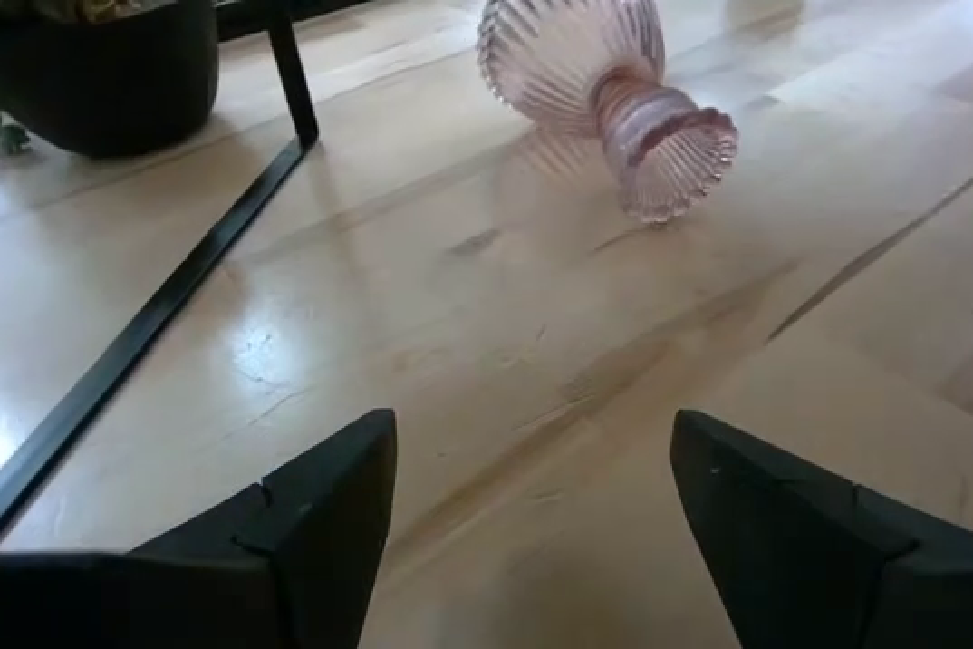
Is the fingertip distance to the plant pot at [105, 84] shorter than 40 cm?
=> Yes
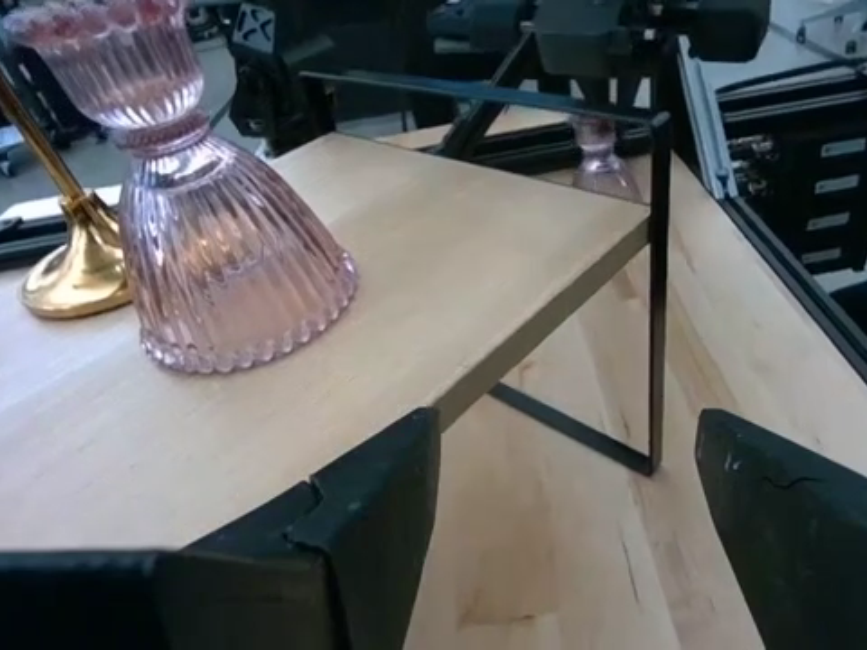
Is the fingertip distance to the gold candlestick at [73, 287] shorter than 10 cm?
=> No
